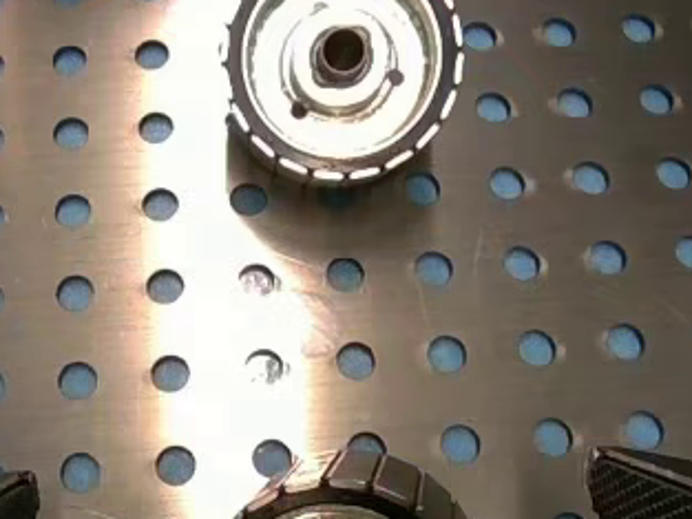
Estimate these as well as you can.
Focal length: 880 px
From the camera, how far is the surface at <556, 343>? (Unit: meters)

roughly 0.137 m

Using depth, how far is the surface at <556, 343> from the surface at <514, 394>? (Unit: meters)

roughly 0.011 m

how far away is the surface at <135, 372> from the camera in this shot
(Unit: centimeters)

roughly 12.8 cm

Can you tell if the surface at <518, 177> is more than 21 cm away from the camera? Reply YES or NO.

NO

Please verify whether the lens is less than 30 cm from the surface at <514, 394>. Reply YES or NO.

YES

